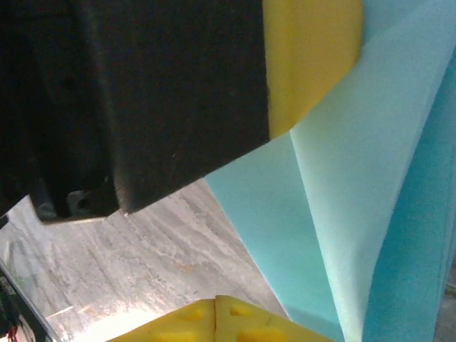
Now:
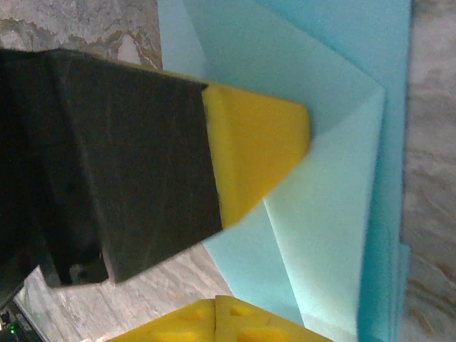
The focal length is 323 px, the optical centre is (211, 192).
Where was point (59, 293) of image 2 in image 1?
[47, 258]
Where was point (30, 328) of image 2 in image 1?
[14, 292]
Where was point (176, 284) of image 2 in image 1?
[186, 252]
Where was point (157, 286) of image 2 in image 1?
[163, 253]
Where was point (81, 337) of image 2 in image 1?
[69, 303]
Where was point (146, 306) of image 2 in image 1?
[147, 275]
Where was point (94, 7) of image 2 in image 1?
out of view
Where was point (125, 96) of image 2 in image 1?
out of view
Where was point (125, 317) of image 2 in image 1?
[122, 286]
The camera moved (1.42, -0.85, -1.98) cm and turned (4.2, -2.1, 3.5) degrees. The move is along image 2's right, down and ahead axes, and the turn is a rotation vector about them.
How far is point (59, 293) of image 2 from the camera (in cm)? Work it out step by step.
Match in image 1: (47, 258)
Lens distortion: small
Corrected for the turn = (47, 258) rotated by (-4.2, 2.1, -3.5) degrees = (64, 291)
Shift in x = 64 - 59 = 5 px, too small to triangulate
Depth: about 30.8 cm
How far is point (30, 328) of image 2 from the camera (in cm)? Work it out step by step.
Match in image 1: (14, 292)
Lens distortion: small
Corrected for the turn = (14, 292) rotated by (-4.2, 2.1, -3.5) degrees = (32, 328)
Shift in x = 32 - 30 = 2 px, too small to triangulate
Depth: about 41.2 cm
